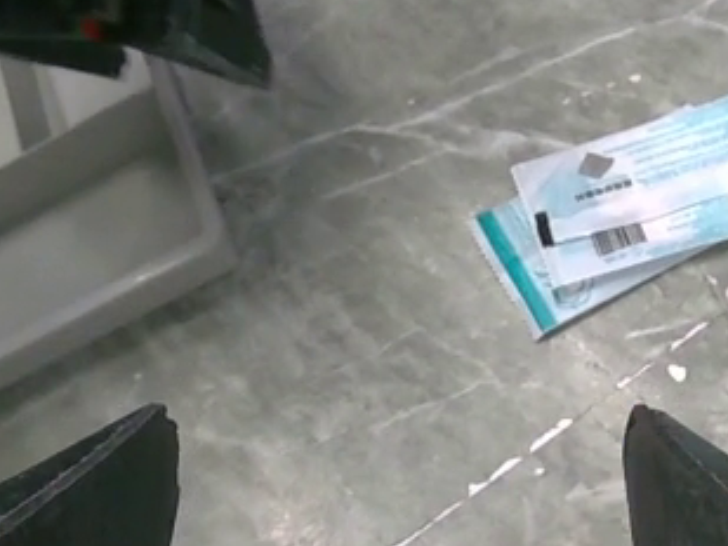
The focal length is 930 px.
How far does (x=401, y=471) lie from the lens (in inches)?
13.51

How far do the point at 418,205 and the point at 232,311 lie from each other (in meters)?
0.089

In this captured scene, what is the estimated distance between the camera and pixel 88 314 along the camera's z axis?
375mm

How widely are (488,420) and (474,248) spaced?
2.79 inches

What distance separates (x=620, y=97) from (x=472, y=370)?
5.12 inches

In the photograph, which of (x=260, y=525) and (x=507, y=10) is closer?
(x=260, y=525)

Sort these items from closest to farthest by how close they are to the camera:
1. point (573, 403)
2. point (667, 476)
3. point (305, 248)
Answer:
point (667, 476)
point (573, 403)
point (305, 248)

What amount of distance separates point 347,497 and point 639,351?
0.121 m

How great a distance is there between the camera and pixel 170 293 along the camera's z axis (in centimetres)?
39.0

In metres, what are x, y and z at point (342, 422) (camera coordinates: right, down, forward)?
(-0.008, 0.058, 0.358)

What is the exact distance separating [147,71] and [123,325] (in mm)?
130

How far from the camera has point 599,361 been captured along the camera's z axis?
33.7 cm

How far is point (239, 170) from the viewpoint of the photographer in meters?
0.420

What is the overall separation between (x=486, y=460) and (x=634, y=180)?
122mm

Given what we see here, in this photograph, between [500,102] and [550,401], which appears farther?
[500,102]

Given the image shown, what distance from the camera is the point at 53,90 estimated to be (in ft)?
1.549

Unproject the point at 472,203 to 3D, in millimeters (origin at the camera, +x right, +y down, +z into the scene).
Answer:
(45, -28, 378)

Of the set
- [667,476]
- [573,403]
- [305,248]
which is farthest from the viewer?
[305,248]

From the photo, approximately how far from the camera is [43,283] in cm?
42.8

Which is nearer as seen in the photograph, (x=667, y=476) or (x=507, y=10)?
(x=667, y=476)

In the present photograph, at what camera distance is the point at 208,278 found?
1.286 ft

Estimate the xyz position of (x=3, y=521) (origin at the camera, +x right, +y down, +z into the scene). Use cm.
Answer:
(-3.7, 2.6, 9.7)

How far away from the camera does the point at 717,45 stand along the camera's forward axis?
374 millimetres
